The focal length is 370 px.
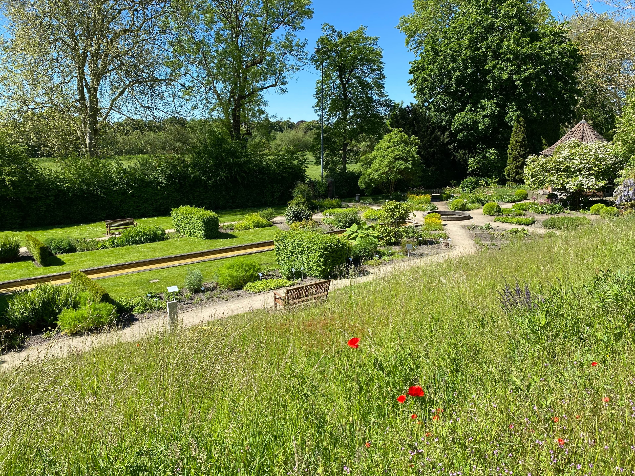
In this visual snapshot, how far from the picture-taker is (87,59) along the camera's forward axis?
22.0 m

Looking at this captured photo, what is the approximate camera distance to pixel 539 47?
28578mm

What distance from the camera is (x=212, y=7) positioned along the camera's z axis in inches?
1107

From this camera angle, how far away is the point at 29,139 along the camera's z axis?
2136 centimetres

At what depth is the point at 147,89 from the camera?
23859 mm

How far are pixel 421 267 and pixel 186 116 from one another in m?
23.5

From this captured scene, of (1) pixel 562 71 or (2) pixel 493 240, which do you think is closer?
(2) pixel 493 240

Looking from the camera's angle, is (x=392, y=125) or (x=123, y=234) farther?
(x=392, y=125)

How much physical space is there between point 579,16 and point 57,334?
1292 cm

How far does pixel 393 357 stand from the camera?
2.66 m

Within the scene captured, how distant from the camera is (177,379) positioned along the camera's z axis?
293cm

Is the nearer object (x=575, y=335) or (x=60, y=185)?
(x=575, y=335)

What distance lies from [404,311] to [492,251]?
22.7ft

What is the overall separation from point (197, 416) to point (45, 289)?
7.62 metres

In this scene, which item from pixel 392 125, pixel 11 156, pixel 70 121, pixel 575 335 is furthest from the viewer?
pixel 392 125

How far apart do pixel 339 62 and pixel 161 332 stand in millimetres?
33470

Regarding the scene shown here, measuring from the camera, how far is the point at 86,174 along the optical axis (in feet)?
67.5

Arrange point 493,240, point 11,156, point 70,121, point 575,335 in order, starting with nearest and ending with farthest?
1. point 575,335
2. point 493,240
3. point 11,156
4. point 70,121

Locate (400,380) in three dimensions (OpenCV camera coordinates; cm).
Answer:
(55, 95, 244)

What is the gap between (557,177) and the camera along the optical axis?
805 inches

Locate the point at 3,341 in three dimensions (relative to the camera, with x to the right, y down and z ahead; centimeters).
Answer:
(-569, 187, 664)

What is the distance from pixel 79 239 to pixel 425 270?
1471cm

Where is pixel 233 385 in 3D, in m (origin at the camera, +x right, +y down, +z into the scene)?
(-0.64, 1.13, 2.79)
